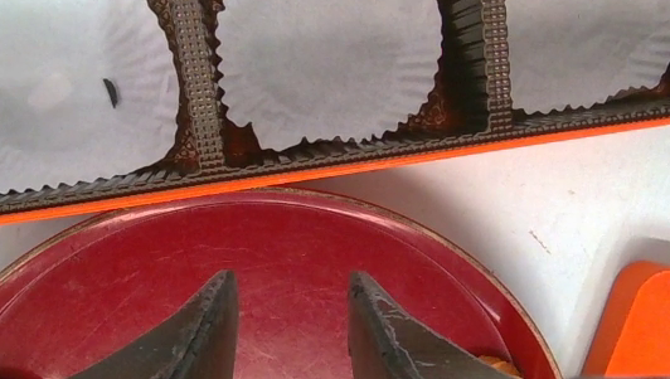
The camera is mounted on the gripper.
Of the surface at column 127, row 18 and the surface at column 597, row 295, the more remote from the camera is the surface at column 597, row 295.
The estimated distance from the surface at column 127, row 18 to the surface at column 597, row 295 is 0.246 meters.
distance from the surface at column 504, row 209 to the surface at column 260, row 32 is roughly 0.135 meters
